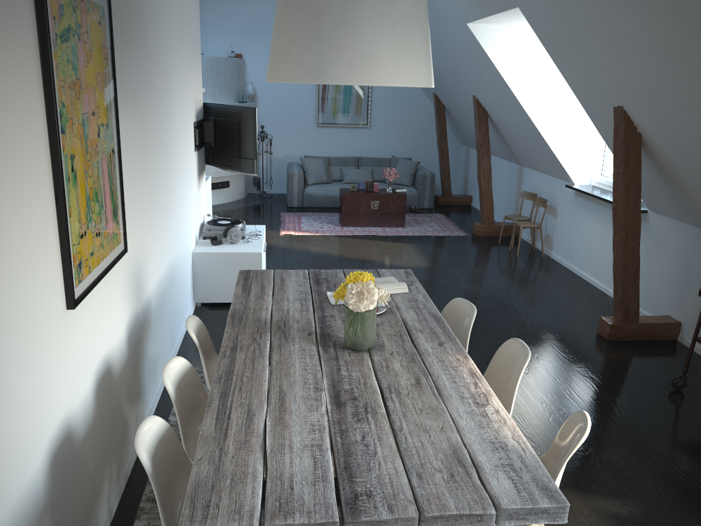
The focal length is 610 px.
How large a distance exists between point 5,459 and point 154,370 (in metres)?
2.03

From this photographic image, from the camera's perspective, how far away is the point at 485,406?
7.66 feet

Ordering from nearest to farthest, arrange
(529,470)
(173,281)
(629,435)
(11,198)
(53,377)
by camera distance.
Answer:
(11,198) < (529,470) < (53,377) < (629,435) < (173,281)

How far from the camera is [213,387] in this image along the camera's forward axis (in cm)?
241

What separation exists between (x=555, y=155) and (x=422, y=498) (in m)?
5.65

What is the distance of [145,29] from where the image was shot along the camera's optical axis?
3.51 m

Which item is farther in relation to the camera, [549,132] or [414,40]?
[549,132]

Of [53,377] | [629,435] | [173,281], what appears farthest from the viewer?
[173,281]

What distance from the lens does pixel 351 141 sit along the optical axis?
10955mm

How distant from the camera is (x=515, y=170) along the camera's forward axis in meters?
8.58

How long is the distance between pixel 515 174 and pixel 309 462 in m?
7.35

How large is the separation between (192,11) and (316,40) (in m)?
3.66

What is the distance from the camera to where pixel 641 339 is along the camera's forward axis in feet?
16.5

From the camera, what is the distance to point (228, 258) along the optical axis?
535 cm

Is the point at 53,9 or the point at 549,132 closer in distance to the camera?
the point at 53,9

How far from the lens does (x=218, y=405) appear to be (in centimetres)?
228

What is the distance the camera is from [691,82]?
11.5 ft

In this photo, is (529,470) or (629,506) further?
(629,506)

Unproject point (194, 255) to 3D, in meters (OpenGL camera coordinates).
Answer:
(-1.37, 0.07, -5.30)

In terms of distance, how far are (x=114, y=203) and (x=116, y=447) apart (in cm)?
116

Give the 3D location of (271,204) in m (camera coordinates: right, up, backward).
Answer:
(-1.31, 0.97, -10.08)

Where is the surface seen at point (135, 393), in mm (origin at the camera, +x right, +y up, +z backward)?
(-1161, -705, -3283)

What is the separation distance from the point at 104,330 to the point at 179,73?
261 cm
